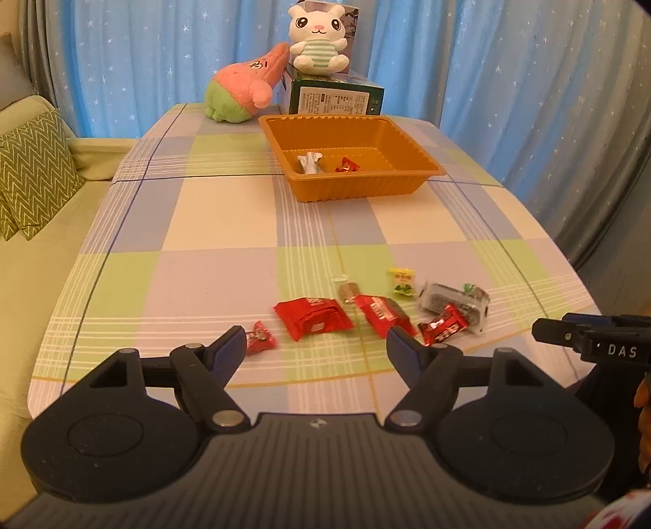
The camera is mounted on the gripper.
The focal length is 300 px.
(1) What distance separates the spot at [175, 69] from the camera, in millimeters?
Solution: 838 millimetres
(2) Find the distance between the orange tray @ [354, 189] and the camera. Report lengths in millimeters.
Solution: 446 millimetres
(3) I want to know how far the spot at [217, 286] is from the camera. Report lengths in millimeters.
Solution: 317 millimetres
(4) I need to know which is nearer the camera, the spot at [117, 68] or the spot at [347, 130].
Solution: the spot at [347, 130]
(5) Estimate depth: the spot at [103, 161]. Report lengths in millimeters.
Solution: 949 millimetres
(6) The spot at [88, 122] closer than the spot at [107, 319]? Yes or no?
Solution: no
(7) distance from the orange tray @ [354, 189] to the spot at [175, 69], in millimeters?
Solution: 884 millimetres
